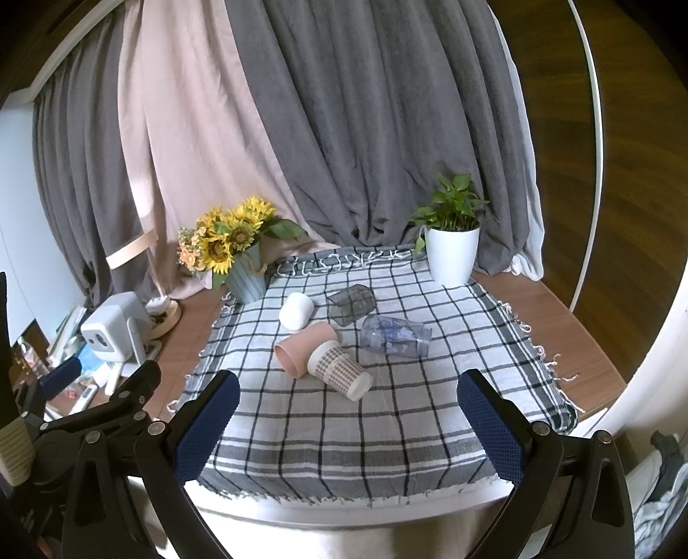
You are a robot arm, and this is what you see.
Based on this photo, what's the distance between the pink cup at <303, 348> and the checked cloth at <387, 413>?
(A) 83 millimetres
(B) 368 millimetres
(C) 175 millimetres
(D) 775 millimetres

C

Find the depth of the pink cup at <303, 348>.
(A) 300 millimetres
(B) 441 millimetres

B

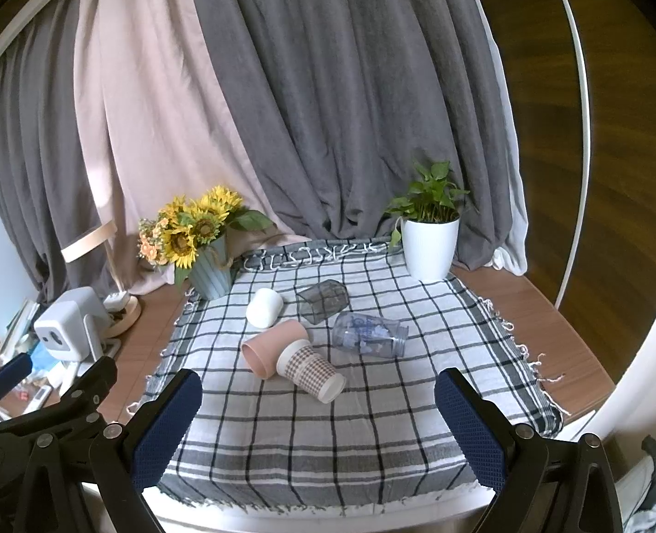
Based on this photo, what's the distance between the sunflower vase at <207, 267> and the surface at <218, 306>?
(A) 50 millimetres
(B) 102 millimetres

B

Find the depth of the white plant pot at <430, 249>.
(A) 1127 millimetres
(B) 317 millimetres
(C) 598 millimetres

C

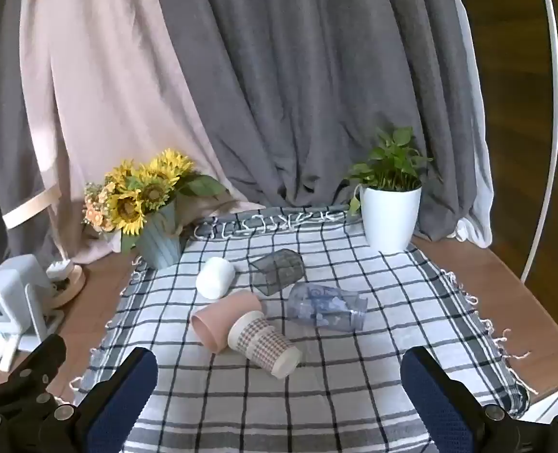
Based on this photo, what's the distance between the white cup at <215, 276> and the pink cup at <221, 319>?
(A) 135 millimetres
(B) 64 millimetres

A

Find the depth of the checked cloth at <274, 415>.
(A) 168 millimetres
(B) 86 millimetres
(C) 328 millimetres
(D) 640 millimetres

C

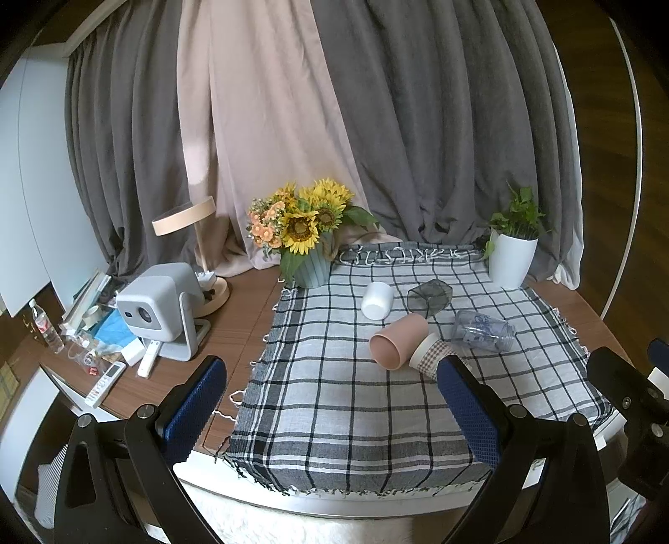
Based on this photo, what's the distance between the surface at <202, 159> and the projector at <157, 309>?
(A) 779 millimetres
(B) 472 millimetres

B

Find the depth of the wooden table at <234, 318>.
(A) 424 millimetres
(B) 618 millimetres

B

